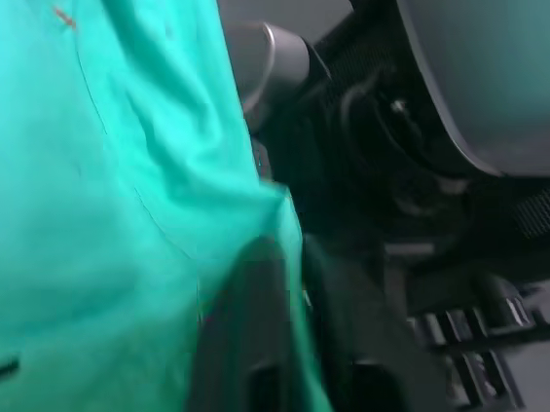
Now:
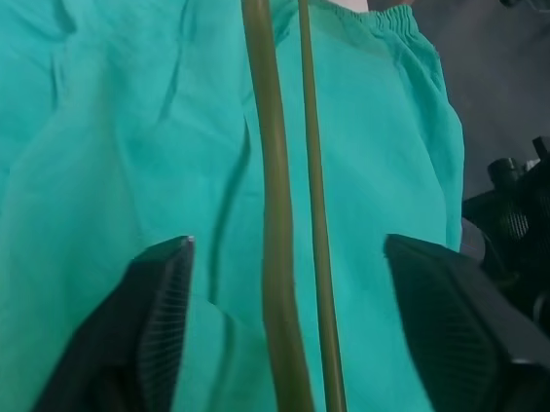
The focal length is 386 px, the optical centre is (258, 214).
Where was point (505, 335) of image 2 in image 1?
on the gripper
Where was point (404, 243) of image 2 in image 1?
on the gripper
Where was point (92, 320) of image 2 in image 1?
on the gripper
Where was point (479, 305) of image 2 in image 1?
on the gripper
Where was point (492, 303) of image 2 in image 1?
on the gripper
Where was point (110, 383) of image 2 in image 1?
on the gripper
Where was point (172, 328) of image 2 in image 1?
on the gripper
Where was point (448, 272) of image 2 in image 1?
on the gripper
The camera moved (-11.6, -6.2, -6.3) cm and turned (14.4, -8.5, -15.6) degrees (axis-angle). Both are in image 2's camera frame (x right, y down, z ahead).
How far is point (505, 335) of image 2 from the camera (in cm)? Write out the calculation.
Same point in image 1: it moves with the camera, so can't triangulate
Depth ≈ 6.2 cm
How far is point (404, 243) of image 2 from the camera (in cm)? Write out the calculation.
Same point in image 1: it moves with the camera, so can't triangulate
Depth ≈ 9.5 cm
